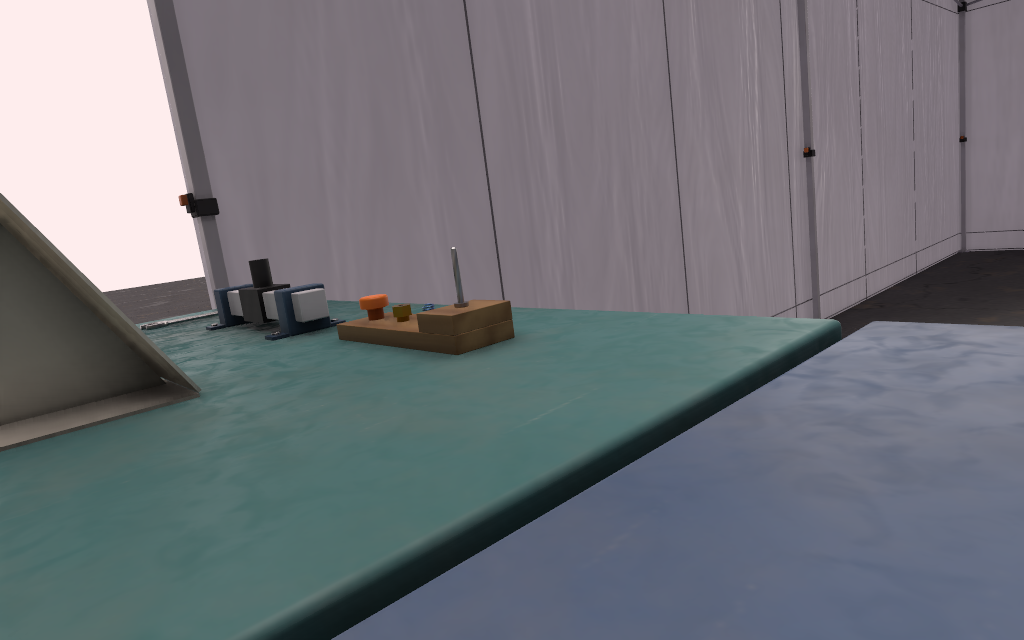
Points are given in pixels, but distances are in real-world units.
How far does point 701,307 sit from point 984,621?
8.880 ft

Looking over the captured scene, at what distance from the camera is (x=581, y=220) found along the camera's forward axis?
2.23 meters

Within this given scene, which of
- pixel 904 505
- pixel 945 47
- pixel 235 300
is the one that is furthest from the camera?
pixel 945 47

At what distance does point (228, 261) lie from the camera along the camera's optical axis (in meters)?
1.43

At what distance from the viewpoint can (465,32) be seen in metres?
1.85

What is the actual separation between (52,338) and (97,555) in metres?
0.34

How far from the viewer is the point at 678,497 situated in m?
0.25

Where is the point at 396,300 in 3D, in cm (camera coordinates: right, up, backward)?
(-31.4, 5.3, -173.4)

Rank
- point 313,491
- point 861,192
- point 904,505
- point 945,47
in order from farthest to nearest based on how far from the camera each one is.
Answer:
point 945,47 > point 861,192 > point 313,491 > point 904,505

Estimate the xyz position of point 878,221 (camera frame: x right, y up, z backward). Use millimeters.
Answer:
(2411, 648, -4190)

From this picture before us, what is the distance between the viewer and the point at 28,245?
0.52 meters

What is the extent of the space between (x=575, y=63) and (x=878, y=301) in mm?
2873

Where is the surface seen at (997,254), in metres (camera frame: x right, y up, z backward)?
(3.932, 0.530, -5.158)

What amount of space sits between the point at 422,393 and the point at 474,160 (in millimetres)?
1538

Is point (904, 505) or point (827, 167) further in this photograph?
point (827, 167)

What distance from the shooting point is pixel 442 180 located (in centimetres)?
182.1

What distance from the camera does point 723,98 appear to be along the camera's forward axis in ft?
9.28

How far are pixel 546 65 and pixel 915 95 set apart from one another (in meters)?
3.84

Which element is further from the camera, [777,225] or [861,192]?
[861,192]

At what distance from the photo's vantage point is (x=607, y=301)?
2340mm

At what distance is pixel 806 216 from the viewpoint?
11.317ft

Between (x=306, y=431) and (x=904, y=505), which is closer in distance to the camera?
(x=904, y=505)

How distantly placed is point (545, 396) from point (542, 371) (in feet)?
0.21
